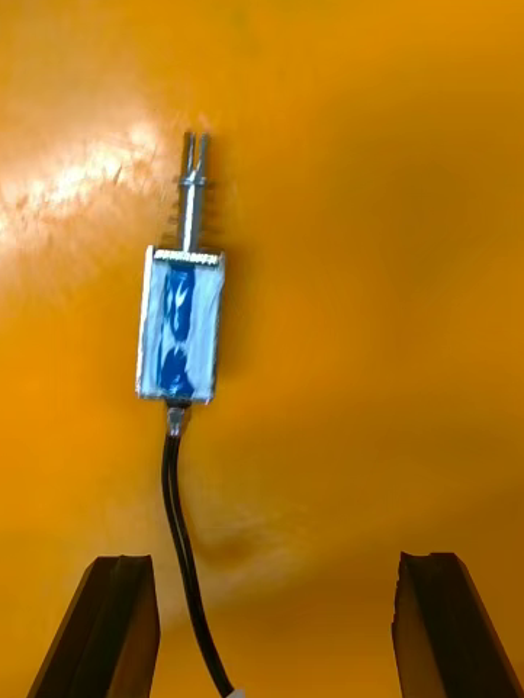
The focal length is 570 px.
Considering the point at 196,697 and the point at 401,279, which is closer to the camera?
the point at 401,279

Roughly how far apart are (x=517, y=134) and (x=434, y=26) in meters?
0.029

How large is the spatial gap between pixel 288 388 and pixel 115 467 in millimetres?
44

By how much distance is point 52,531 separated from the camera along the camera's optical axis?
0.456ft

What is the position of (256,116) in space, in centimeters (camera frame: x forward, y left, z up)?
(11.4, 0.1, 4.8)

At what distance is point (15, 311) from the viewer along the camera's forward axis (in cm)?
12.3

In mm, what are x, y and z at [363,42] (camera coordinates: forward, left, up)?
(111, -21, 63)

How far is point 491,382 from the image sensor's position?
134 mm

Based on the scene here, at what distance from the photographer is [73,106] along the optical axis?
0.112 meters

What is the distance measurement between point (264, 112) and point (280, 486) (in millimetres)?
85

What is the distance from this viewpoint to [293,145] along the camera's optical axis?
4.58 inches

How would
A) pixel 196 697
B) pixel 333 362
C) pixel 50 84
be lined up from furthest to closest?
1. pixel 196 697
2. pixel 333 362
3. pixel 50 84

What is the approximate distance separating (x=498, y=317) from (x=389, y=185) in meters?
0.040

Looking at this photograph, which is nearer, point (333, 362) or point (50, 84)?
point (50, 84)

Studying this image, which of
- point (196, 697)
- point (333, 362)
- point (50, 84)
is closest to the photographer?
point (50, 84)

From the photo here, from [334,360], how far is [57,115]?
7.8 cm

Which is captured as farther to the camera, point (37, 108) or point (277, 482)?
point (277, 482)

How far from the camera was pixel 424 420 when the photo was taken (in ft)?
0.447

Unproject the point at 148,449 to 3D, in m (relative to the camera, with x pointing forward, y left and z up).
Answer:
(0.134, 0.026, -0.023)

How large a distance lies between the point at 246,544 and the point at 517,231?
0.098 meters

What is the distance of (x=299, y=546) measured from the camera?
144 millimetres

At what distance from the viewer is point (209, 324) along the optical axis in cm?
11.2

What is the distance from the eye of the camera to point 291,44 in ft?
0.362
